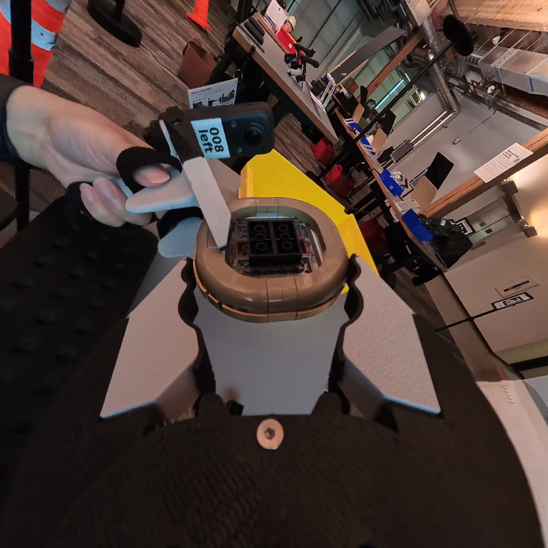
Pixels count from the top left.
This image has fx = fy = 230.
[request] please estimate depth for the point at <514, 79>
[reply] 3.39 m
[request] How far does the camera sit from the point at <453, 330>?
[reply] 4.36 m
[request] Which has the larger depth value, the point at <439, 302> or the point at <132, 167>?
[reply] the point at <439, 302>
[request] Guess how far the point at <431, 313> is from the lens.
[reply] 3.90 m
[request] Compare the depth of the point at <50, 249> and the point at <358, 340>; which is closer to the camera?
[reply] the point at <358, 340>
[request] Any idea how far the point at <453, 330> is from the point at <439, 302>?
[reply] 0.66 m
